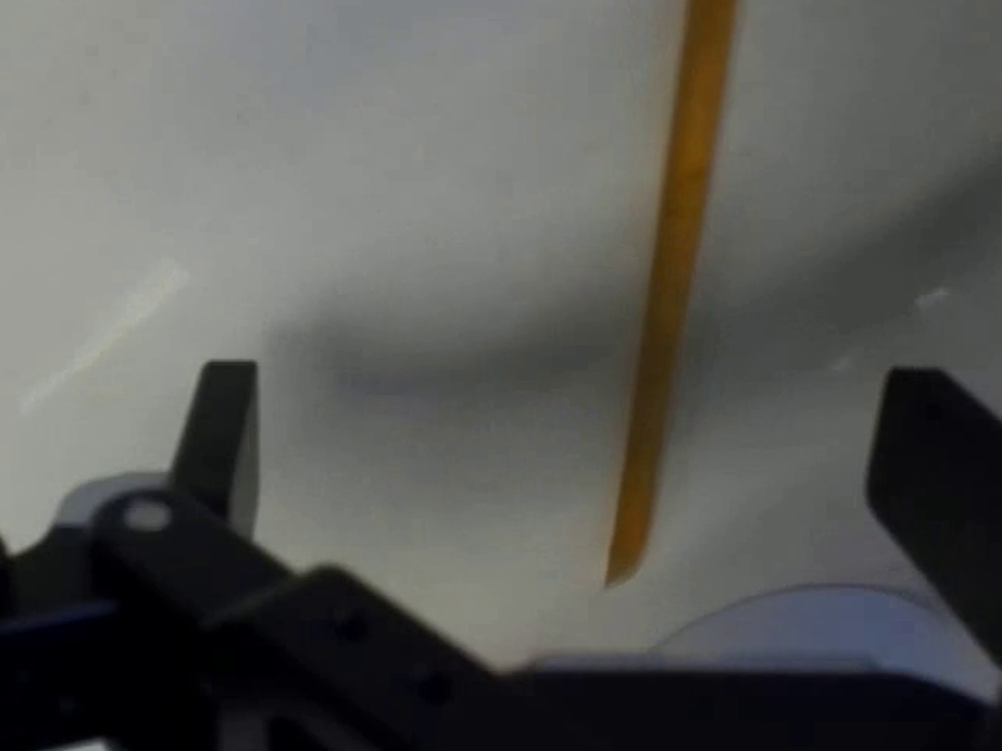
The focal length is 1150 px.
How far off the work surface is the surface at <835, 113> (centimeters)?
It's 0.0 cm up.

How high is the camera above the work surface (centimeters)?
It's 14.3 cm up.

